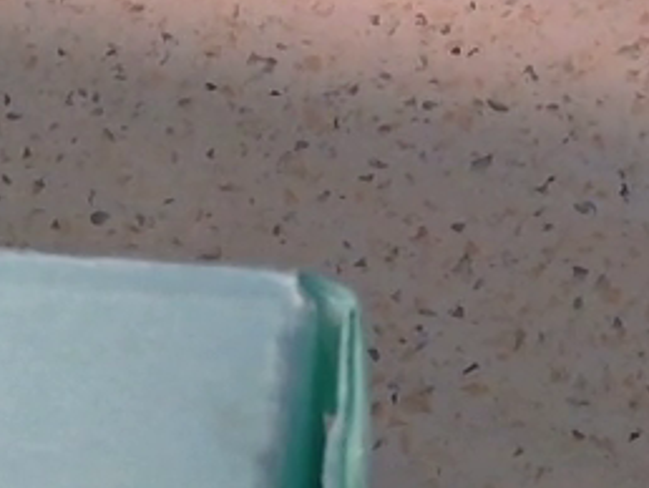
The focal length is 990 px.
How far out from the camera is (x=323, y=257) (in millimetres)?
176

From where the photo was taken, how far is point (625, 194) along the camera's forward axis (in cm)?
17.1

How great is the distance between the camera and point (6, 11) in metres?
0.213

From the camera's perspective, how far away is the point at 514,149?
0.178 metres

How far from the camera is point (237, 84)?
0.638ft

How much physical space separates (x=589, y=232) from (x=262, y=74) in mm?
69

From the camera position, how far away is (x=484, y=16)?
191 mm

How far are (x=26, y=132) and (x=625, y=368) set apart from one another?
0.123 m

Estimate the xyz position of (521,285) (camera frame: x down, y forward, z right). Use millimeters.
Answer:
(7, 167, 33)

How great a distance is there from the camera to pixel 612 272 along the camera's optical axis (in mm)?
166

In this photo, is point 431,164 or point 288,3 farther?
point 288,3

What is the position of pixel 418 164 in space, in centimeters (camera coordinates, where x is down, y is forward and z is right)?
(-1.4, 18.0, 1.7)

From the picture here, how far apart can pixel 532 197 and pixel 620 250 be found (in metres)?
0.018

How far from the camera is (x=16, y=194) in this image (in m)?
0.193

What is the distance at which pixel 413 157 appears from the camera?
18.1cm

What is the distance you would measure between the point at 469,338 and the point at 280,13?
77mm

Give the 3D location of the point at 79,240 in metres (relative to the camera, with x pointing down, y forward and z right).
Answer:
(-0.001, 0.186, -0.046)

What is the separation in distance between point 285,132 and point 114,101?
36 millimetres

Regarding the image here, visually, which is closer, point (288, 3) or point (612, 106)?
point (612, 106)

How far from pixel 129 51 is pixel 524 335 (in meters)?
0.098
